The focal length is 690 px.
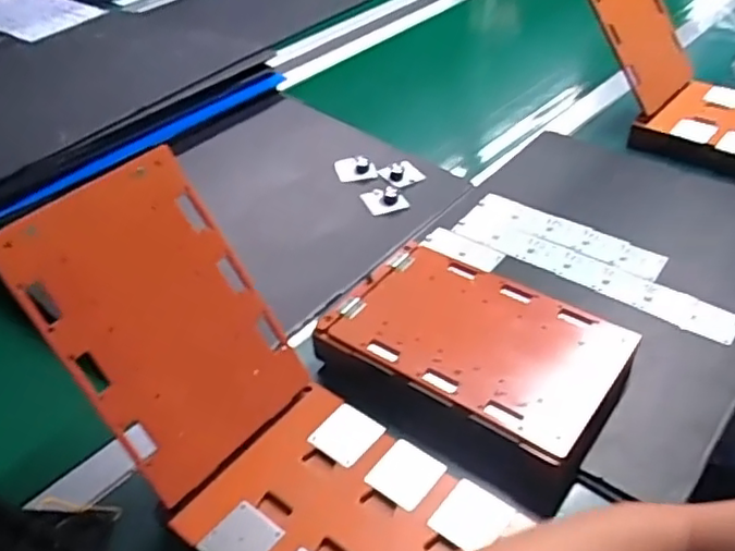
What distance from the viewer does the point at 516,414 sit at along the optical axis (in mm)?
559

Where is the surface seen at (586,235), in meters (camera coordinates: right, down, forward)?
(0.240, -0.044, 0.772)

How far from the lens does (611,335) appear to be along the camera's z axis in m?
0.620

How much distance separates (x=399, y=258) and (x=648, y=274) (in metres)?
0.257

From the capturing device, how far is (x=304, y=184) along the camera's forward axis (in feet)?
2.911

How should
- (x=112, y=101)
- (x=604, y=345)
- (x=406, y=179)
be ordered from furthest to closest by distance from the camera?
(x=112, y=101) → (x=406, y=179) → (x=604, y=345)

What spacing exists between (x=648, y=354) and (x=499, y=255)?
191 millimetres

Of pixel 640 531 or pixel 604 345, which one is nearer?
pixel 640 531

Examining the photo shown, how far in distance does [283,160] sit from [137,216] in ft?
1.214

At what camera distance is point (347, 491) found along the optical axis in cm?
53.5

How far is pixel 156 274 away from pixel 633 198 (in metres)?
0.539

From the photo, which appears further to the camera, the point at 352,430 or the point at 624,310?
the point at 624,310

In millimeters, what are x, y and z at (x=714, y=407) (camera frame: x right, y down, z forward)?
(295, 113, 604)

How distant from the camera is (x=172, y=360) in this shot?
529 millimetres

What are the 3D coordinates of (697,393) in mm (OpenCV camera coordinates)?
(286, 103, 615)

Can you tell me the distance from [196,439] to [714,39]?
0.967 meters

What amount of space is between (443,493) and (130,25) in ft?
3.106

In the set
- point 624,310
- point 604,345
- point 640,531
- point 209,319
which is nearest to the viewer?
point 640,531

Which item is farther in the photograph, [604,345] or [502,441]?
[604,345]

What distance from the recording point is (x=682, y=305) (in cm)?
68.3

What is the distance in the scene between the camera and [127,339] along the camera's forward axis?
508 mm

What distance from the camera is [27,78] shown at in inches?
43.62

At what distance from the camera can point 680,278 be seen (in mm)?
711
